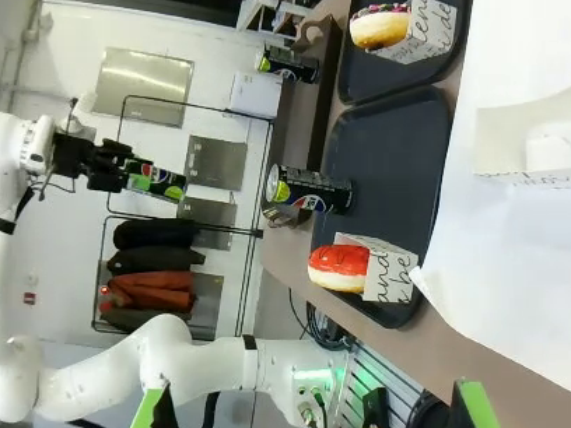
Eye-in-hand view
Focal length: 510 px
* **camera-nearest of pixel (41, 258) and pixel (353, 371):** Pixel (353, 371)
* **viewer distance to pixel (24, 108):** 12.7 ft
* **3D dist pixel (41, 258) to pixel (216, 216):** 5.3 ft
